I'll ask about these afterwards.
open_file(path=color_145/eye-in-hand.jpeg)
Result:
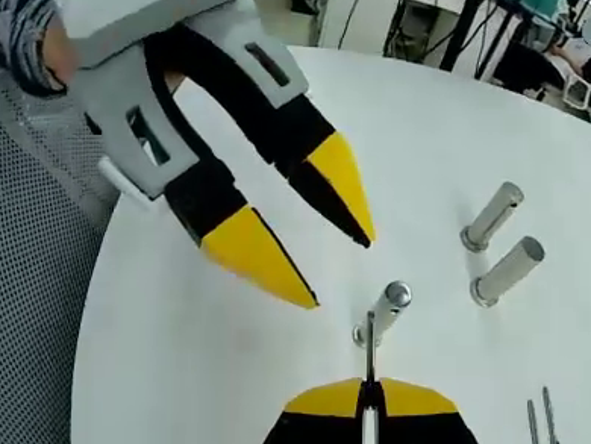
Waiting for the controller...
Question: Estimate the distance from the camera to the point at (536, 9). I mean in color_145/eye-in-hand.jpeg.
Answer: 1000 mm

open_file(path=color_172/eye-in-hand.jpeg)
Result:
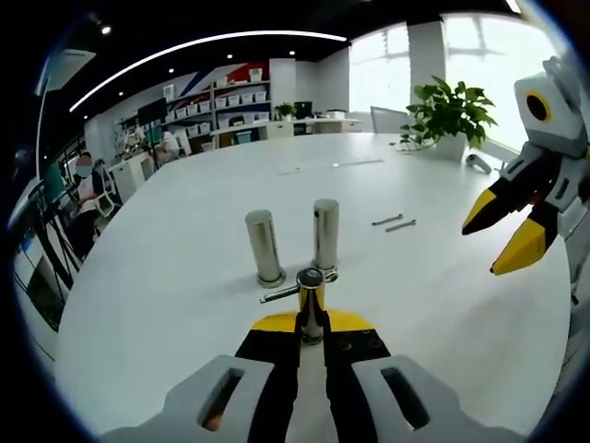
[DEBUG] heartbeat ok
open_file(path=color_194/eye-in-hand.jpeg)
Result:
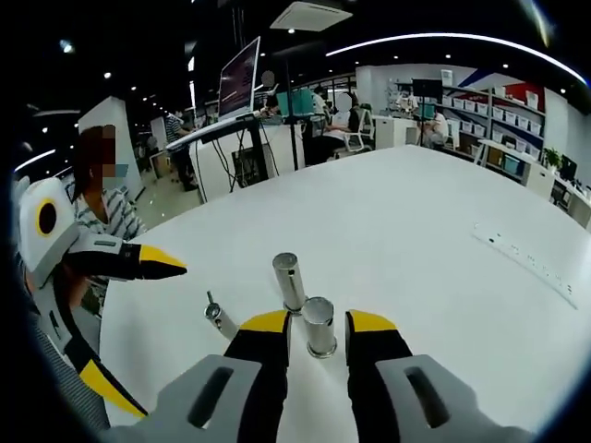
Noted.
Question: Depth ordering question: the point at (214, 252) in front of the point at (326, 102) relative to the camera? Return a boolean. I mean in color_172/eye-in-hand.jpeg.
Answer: true

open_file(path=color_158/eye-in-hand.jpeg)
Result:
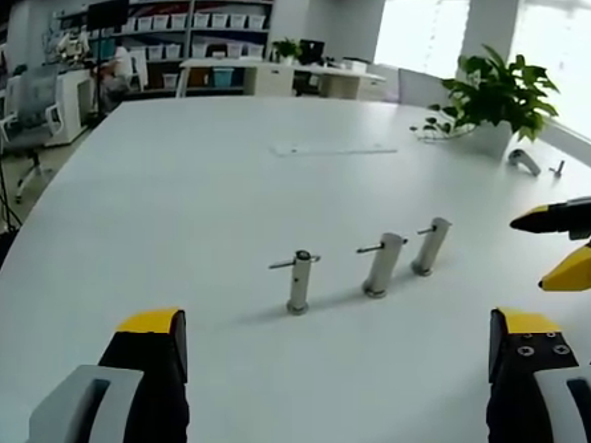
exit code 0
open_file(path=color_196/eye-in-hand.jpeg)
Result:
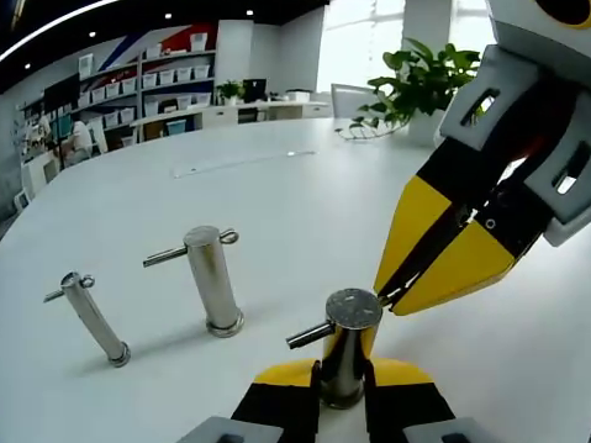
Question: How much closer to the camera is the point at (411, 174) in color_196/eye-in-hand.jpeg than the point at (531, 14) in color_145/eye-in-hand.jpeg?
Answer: 613 mm

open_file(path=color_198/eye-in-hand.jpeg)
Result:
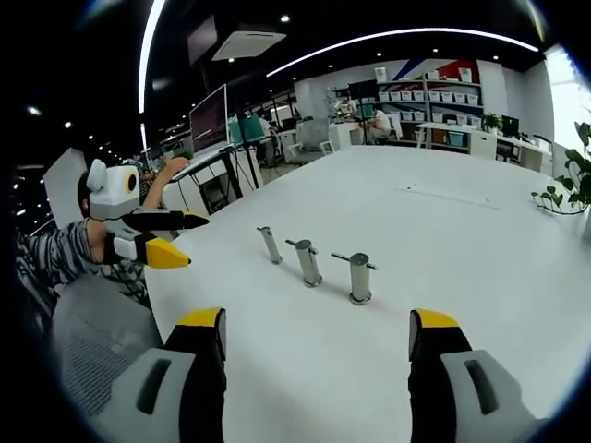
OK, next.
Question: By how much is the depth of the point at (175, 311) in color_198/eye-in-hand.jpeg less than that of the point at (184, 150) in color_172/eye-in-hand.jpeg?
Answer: 3119 mm

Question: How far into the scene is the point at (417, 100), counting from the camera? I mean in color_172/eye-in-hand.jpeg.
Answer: 2069 mm

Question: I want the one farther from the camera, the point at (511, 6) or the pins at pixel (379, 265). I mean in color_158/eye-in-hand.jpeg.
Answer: the point at (511, 6)

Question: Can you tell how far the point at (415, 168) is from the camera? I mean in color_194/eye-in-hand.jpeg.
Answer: 494 mm

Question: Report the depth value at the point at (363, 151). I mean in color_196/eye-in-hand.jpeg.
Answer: 585 mm

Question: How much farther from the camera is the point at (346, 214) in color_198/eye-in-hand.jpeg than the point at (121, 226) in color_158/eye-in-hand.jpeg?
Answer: 97 mm

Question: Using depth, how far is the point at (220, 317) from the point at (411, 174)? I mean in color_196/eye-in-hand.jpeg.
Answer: 416 mm

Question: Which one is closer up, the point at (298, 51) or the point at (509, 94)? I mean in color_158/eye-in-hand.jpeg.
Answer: the point at (509, 94)

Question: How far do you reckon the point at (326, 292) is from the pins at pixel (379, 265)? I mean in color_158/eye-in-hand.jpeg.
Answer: 57 mm

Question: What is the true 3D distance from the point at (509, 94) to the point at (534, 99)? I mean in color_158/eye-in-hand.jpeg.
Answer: 89 mm

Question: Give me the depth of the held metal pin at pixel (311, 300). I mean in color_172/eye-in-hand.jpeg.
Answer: 91 mm

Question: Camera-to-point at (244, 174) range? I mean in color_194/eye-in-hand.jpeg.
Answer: 2265 mm

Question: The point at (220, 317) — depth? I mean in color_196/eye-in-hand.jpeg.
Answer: 140 mm

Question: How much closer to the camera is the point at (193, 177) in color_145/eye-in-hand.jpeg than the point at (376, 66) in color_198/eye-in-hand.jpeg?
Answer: 3669 mm

